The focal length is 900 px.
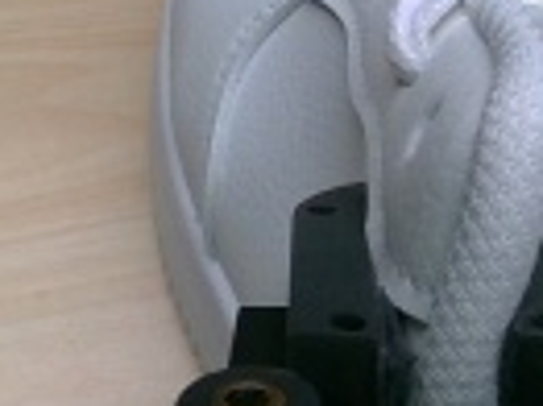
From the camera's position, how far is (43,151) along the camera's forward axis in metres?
0.22

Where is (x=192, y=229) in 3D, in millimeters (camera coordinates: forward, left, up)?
(167, 14, -5)

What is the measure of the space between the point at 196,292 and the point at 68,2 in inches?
4.47

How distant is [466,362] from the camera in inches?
3.17

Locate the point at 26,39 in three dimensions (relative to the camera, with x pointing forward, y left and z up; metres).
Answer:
(0.238, 0.063, 0.042)

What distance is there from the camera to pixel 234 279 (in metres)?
0.16

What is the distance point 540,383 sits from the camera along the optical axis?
0.08 m

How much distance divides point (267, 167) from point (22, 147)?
0.08m

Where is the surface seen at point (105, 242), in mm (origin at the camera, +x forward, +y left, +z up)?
(200, 36, -9)

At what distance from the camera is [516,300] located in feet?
0.27

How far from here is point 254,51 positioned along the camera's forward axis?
168 mm

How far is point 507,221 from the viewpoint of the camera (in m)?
0.08

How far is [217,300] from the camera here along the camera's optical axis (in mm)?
159

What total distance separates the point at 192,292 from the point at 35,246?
47 millimetres

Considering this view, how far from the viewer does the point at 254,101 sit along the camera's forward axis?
0.16 meters
